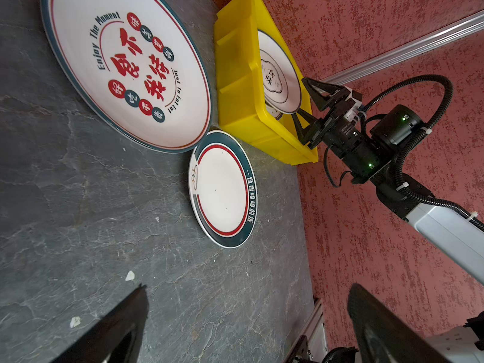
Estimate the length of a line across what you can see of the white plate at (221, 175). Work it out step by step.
Physical size ≈ 17.7 cm
Edge pixels: (214, 130), (231, 247)
Size in pixels = √((231 - 214)² + (247 - 130)²) = 118 px
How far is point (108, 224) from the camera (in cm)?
19.5
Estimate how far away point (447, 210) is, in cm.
30.8
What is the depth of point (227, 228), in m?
0.34
